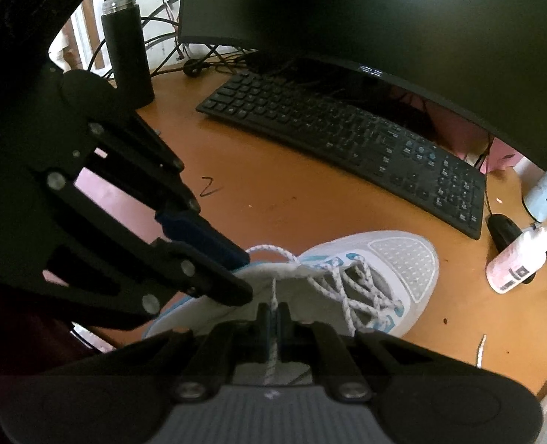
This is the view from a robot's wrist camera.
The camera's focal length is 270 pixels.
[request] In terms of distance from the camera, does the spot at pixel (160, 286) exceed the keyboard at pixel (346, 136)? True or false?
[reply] False.
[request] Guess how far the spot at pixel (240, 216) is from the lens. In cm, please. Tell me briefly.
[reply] Maybe 29.3 centimeters.
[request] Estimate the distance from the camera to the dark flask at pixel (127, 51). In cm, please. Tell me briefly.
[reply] Looks like 33.5 centimeters.
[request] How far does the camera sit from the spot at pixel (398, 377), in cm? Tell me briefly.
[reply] The depth is 5.4 centimeters.
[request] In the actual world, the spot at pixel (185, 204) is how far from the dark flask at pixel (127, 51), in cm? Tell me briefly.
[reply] The distance is about 38.4 centimeters.
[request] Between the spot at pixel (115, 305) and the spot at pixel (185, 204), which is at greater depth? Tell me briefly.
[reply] The spot at pixel (185, 204), by depth.
